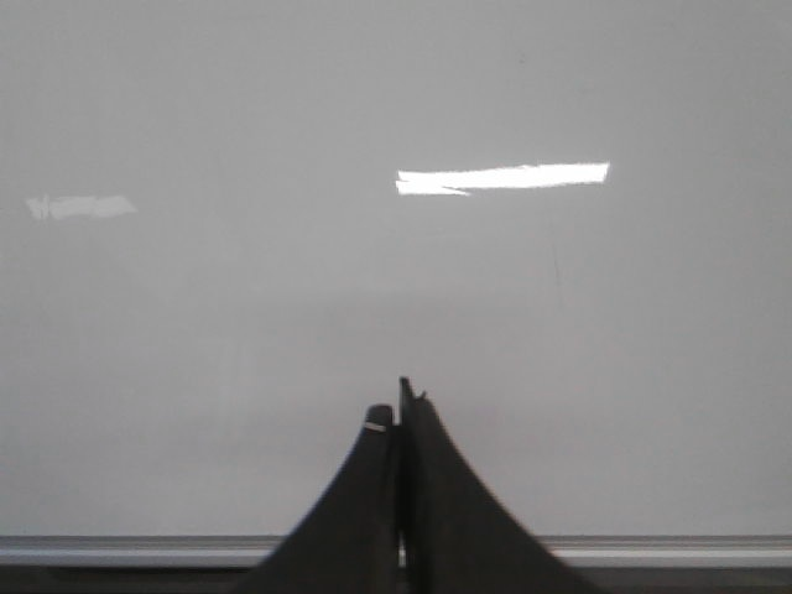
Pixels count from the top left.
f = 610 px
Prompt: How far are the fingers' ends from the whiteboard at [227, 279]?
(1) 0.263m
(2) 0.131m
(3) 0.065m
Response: 1

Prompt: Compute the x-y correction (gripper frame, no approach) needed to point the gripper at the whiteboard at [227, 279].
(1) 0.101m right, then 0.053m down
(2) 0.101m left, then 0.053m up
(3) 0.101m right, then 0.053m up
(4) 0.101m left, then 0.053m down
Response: 4

